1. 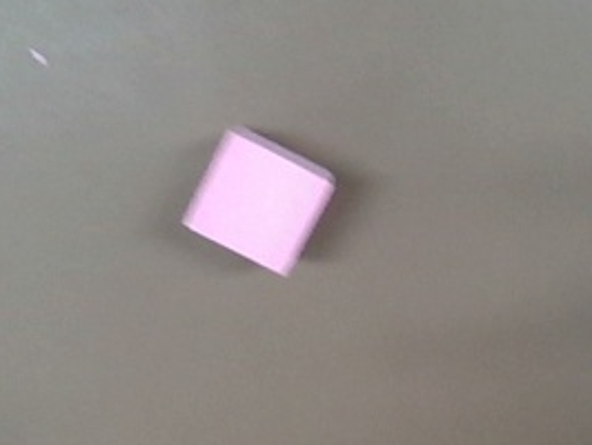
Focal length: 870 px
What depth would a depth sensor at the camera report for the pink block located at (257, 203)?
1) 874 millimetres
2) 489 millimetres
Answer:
2
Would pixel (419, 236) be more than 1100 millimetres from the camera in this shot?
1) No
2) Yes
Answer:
1
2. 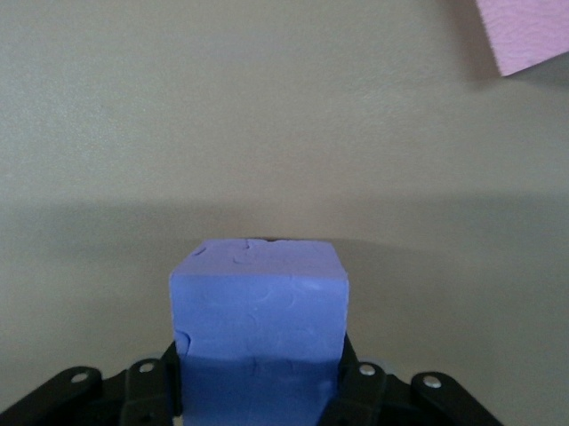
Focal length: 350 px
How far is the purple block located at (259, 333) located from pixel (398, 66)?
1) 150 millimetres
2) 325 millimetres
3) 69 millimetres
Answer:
1
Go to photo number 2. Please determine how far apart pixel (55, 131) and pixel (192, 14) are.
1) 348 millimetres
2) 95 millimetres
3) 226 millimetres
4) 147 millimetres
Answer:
2
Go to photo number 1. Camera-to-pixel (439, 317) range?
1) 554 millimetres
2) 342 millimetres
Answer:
1
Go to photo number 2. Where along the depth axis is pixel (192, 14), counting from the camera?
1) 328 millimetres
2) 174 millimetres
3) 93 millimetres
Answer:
2
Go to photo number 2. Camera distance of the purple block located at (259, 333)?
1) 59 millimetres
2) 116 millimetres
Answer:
2
